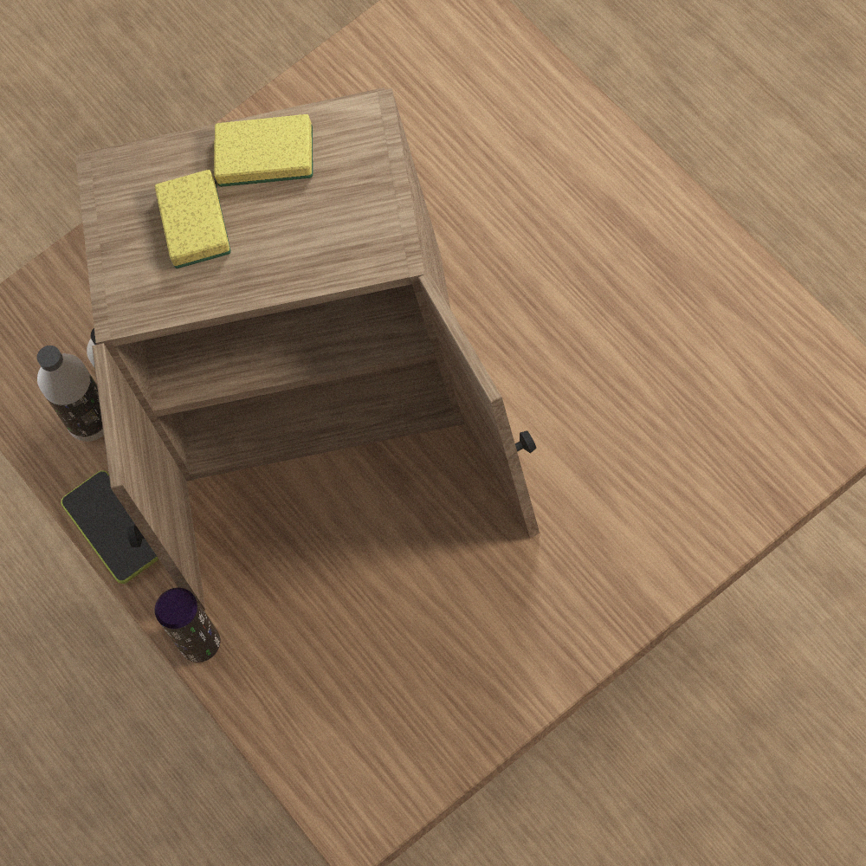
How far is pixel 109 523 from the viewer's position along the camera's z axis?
3135mm

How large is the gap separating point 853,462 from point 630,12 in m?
1.646

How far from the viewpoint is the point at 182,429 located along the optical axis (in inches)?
123.76

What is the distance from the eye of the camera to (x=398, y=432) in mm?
3122

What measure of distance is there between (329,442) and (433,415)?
138 mm

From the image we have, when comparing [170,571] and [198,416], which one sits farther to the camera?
[198,416]

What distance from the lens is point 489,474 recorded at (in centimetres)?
309.6

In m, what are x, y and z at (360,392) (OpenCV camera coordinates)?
(-0.094, -0.052, 3.150)

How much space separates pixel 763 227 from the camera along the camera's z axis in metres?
4.237

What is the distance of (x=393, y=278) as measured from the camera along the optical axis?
276.2 centimetres

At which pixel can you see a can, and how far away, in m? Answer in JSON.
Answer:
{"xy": [187, 624], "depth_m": 2.931}

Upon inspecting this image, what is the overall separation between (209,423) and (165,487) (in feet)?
0.669

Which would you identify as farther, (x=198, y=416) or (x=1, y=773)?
(x=1, y=773)

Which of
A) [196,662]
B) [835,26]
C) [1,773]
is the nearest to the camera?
[196,662]

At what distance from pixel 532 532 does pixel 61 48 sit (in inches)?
77.55

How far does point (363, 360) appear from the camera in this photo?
9.668 feet

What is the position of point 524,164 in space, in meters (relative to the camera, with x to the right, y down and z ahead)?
(0.123, -0.362, 3.275)

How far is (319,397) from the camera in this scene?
3156mm
